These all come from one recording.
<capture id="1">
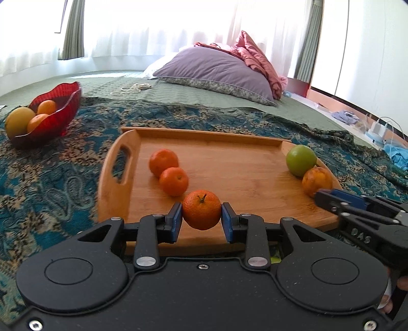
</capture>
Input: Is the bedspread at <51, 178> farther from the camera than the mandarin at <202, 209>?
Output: Yes.
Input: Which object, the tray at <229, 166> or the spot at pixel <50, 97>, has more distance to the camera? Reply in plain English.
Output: Between the tray at <229, 166> and the spot at pixel <50, 97>, the more distant from the lens is the spot at pixel <50, 97>.
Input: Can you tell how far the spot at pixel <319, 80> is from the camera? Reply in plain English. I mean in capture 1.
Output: The spot at pixel <319, 80> lies at roughly 139.3 cm from the camera.
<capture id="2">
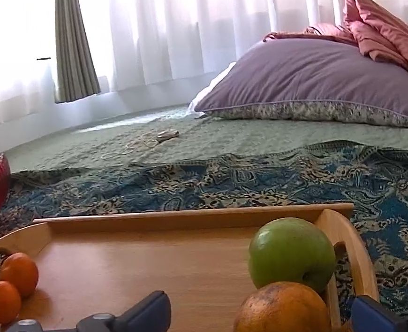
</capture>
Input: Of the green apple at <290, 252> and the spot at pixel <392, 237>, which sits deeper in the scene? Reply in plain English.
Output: Checking the green apple at <290, 252> against the spot at pixel <392, 237>, the farther from the camera turns out to be the spot at pixel <392, 237>.
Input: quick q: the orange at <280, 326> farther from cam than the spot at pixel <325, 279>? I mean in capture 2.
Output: No.
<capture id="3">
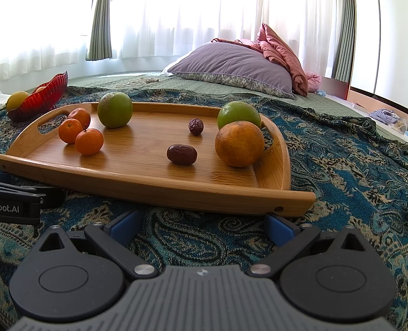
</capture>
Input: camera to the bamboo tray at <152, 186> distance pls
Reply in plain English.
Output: In camera coordinates, the bamboo tray at <152, 186> has a depth of 14.5 cm.
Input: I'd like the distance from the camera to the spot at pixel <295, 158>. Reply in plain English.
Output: From the lens, the spot at pixel <295, 158> is about 25.0 cm away.
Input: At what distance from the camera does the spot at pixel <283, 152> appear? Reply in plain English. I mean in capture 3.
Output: The range from the camera to the spot at pixel <283, 152> is 18.8 cm.
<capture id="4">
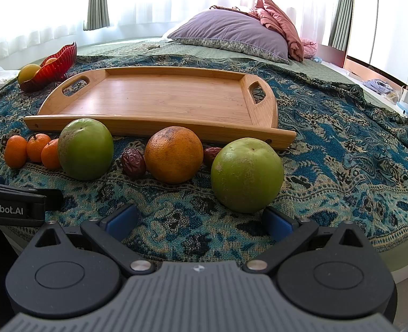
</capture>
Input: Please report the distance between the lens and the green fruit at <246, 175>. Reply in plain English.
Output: The distance between the camera and the green fruit at <246, 175> comes out to 13.0 cm.
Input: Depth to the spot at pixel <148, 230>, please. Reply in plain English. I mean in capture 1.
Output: Looking through the camera, the spot at pixel <148, 230> is about 8.4 cm away.
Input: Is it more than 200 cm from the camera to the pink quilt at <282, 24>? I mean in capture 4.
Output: No.
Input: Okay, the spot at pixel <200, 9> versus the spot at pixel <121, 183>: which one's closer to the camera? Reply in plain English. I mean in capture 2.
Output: Looking at the spot at pixel <200, 9> and the spot at pixel <121, 183>, what sits nearer the lens is the spot at pixel <121, 183>.
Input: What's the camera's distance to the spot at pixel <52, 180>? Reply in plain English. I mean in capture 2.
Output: The spot at pixel <52, 180> lies at roughly 69.9 cm from the camera.
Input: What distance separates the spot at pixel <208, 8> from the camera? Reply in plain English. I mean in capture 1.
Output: The spot at pixel <208, 8> is at a depth of 125.0 cm.
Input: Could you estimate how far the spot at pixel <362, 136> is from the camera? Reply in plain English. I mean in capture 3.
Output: The range from the camera to the spot at pixel <362, 136> is 38.9 cm.
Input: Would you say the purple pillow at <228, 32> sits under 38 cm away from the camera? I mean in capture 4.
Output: No.
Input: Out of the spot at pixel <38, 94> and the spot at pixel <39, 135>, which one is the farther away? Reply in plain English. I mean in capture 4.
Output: Between the spot at pixel <38, 94> and the spot at pixel <39, 135>, the more distant from the lens is the spot at pixel <38, 94>.
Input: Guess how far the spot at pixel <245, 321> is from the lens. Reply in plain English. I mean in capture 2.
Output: From the lens, the spot at pixel <245, 321> is about 15.9 cm away.
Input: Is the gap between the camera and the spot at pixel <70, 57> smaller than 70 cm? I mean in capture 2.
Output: No.
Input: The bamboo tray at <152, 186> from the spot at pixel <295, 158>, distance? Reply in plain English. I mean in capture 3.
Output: Measured in 3D, the distance from the bamboo tray at <152, 186> to the spot at pixel <295, 158> is 19.4 cm.
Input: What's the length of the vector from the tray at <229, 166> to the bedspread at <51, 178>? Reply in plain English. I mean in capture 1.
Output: The straight-line distance between the tray at <229, 166> and the bedspread at <51, 178> is 29.1 cm.
